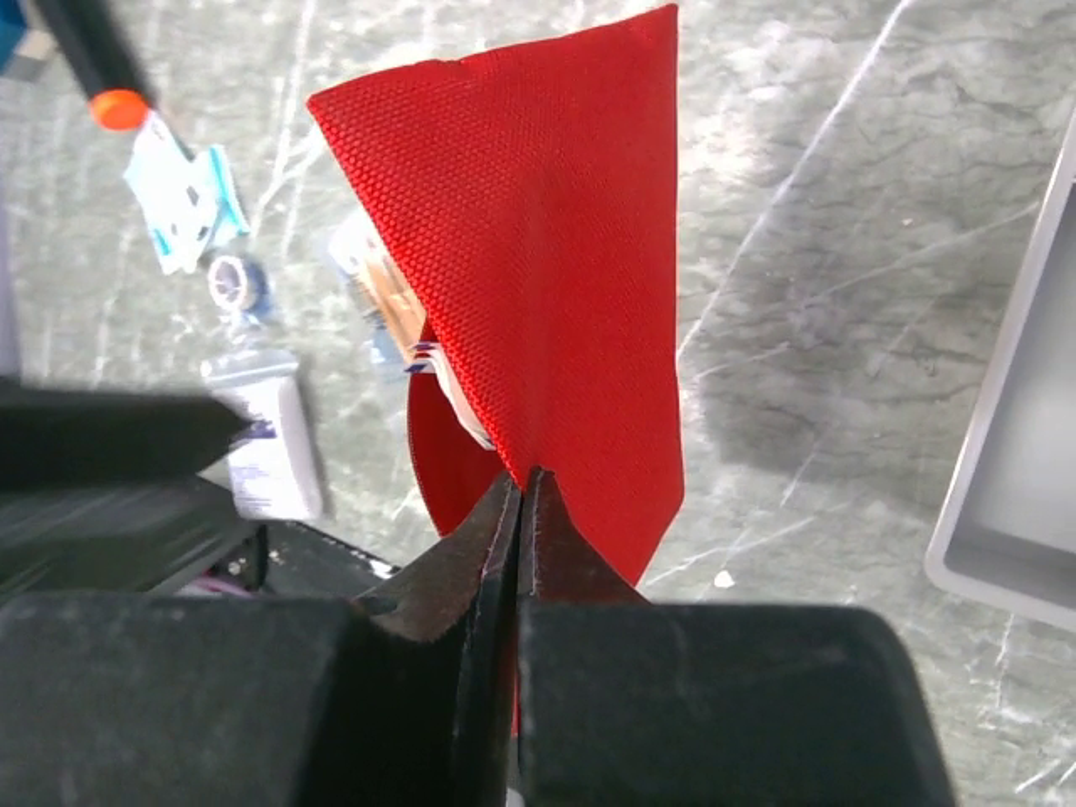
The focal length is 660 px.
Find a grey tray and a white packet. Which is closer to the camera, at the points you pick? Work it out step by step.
Grey tray: at (1002, 545), depth ≈ 26.3 cm
White packet: at (256, 379), depth ≈ 44.6 cm
Compare the depths: 26.3 < 44.6
Closer: grey tray
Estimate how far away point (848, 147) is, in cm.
26.4
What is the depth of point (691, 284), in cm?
30.5
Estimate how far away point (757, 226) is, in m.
0.286
